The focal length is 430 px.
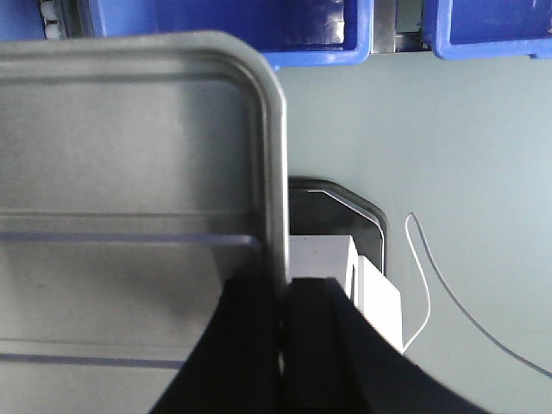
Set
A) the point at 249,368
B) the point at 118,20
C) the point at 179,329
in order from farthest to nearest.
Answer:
the point at 118,20 → the point at 179,329 → the point at 249,368

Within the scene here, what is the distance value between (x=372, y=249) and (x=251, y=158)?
2.968 feet

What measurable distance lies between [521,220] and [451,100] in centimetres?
31.1

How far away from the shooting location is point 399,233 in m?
0.978

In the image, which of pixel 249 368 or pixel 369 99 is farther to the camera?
pixel 369 99

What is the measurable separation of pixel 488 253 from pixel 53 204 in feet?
3.385

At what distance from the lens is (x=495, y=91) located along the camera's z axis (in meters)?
0.923

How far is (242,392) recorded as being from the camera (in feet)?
0.232

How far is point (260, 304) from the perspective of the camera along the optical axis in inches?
4.01

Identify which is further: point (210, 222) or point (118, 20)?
point (118, 20)

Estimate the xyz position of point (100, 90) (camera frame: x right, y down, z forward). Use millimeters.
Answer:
(-48, -28, 117)

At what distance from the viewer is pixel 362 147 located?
93.8 centimetres

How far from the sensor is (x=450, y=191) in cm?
93.1

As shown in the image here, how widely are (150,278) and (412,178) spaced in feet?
2.875

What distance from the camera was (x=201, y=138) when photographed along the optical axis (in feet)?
0.387

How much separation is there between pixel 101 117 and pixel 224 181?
0.038 meters

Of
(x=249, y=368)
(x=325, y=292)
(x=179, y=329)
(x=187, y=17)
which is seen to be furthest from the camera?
(x=187, y=17)

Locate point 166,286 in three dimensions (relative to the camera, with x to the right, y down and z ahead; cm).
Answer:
(-3.3, 2.9, 13.2)

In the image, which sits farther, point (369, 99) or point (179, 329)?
point (369, 99)

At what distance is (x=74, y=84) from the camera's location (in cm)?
11.7

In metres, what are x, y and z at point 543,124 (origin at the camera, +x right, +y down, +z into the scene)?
(0.561, -0.143, 0.897)

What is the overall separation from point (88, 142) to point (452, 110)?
900 millimetres

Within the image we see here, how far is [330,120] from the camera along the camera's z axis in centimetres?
96.1
